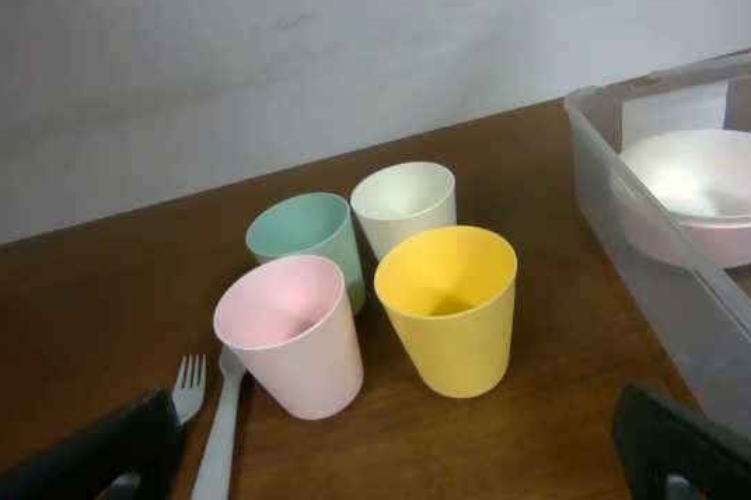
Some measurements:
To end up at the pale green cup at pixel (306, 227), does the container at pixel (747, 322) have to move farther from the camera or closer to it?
farther

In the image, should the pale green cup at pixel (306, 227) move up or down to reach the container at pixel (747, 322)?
down

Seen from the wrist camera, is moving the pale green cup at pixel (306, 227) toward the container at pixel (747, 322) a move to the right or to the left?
right

